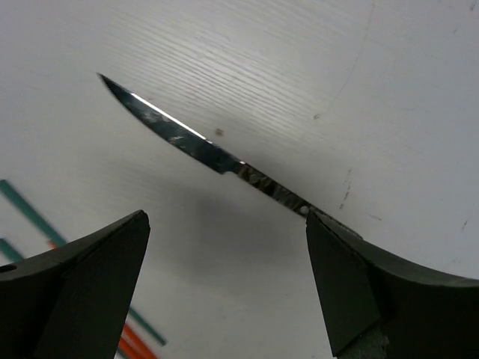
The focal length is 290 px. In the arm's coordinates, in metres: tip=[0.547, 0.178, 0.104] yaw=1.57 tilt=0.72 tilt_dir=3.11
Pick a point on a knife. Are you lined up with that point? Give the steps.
Knife: at (174, 131)
Spot straight below the gripper: (229, 185)
Gap right in the picture: about -0.043 m
Gap up in the picture: about 0.043 m
Picture right, in the arm's axes = (cos(yaw), sin(yaw)) = (cos(1.57), sin(1.57)) = (0.001, 1.000)
Picture up, in the arm's axes = (-sin(yaw), cos(yaw)) = (-1.000, 0.001)
Move = gap right * picture right + gap up * picture up = -0.043 * (0.001, 1.000) + 0.043 * (-1.000, 0.001) = (-0.043, -0.043) m
Target = tip + move = (0.547, 0.178) + (-0.043, -0.043) = (0.504, 0.135) m
Distance to move = sqrt((-0.043)^2 + (-0.043)^2) = 0.061 m
Lined up (within 0.02 m)? 0.061 >= 0.02, so no
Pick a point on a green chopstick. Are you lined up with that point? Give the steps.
Green chopstick: at (12, 194)
Spot straight below the gripper: (229, 185)
Gap right in the picture: about -0.177 m
Gap up in the picture: about -0.008 m
Picture right, in the arm's axes = (cos(yaw), sin(yaw)) = (cos(1.57), sin(1.57)) = (0.001, 1.000)
Picture up, in the arm's axes = (-sin(yaw), cos(yaw)) = (-1.000, 0.001)
Move = gap right * picture right + gap up * picture up = -0.177 * (0.001, 1.000) + (-0.008) * (-1.000, 0.001) = (0.008, -0.177) m
Target = tip + move = (0.547, 0.178) + (0.008, -0.177) = (0.555, 0.001) m
Distance to move = sqrt(0.008^2 + (-0.177)^2) = 0.177 m
Lined up (within 0.02 m)? 0.177 >= 0.02, so no
